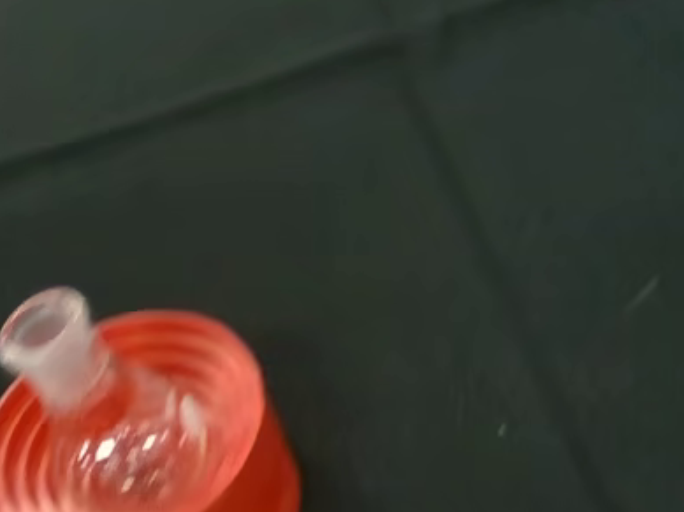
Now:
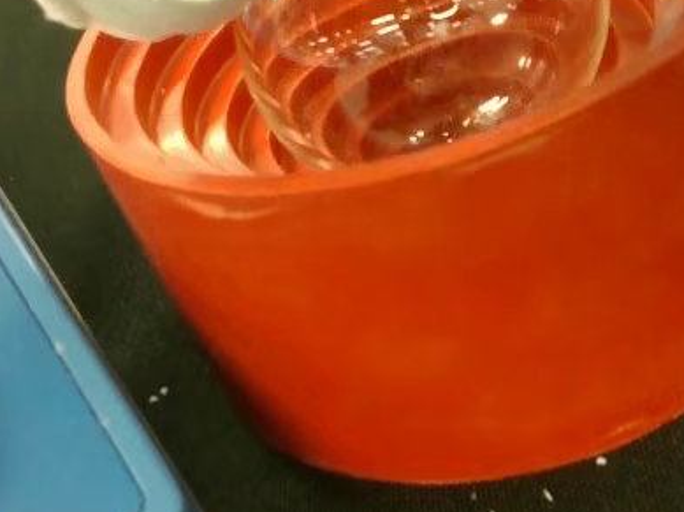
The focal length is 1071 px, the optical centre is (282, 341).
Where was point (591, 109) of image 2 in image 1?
out of view
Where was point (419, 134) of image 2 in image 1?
[133, 492]
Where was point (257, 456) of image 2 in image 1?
out of view
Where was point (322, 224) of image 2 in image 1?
out of view
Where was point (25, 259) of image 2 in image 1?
out of view
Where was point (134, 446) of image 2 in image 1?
out of view
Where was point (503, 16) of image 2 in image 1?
[164, 447]
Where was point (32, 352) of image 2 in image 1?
out of view
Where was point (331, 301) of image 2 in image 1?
out of view
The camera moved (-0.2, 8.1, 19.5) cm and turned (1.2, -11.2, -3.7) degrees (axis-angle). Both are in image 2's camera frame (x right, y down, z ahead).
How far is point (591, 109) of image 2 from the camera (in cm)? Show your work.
In image 1: out of view, so can't triangulate
Depth ≈ 10.4 cm
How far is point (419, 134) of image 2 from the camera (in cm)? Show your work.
In image 1: (133, 492)
Lens distortion: small
With the camera's turn undone = (133, 492) rotated by (-1.2, 11.2, 3.7) degrees = (333, 510)
Parallax in y = 510 - 134 = 376 px
Pixels from centre = 510 - 341 = 169 px
Depth = (focal length * move down - pixels from centre * move ahead) / parallax = (1071 * 8.1 - 169 * 19.5) / 376 = (8675.1 - 3295.5) / 376 = 5379.6 / 376 = 14.3 cm
